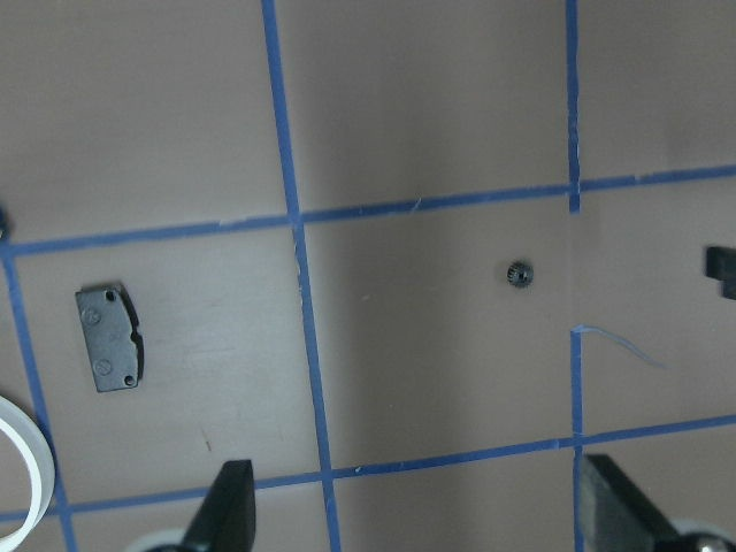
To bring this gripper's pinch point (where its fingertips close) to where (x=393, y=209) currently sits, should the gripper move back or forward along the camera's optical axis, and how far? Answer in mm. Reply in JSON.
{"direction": "forward", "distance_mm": 297}

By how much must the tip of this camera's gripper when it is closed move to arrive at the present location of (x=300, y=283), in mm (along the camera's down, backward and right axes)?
(-53, -304, -74)

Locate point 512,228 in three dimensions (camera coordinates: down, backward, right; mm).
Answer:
(-44, -468, 124)

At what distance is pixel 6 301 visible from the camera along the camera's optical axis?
447 mm

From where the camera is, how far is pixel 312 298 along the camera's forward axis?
46.7cm

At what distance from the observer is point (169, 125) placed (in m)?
0.43

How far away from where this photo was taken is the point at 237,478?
0.13m

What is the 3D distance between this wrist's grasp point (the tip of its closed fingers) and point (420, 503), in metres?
0.39

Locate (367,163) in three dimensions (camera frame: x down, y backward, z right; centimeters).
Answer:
(-9.6, -44.8, -0.3)

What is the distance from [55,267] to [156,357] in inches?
4.38

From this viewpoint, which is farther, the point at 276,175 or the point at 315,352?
the point at 315,352

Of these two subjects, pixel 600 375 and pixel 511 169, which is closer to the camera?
pixel 511 169

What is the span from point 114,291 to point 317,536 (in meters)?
0.30

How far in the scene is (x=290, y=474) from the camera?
498mm

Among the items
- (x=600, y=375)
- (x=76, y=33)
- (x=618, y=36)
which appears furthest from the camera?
(x=600, y=375)

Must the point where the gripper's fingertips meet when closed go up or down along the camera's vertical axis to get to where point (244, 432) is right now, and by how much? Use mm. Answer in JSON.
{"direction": "down", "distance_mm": 84}

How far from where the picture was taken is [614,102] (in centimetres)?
45.4

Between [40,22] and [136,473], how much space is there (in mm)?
386

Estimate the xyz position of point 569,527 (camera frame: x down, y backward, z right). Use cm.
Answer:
(24.9, -53.3, 19.9)

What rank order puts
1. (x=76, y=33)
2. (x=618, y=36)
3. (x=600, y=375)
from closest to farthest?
1. (x=76, y=33)
2. (x=618, y=36)
3. (x=600, y=375)

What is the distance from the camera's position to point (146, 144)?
43.2cm

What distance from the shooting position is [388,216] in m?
0.46

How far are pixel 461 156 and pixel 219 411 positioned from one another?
310 millimetres

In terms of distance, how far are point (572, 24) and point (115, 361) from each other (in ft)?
1.56

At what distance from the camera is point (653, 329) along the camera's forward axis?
0.50 meters

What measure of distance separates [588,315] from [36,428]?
504mm
